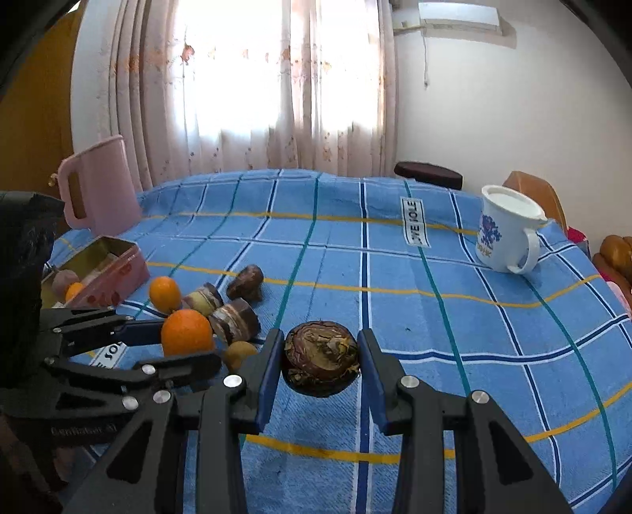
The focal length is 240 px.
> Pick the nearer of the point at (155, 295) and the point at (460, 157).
the point at (155, 295)
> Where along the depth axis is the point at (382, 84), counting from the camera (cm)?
166.1 cm
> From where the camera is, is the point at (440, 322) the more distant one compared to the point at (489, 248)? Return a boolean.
false
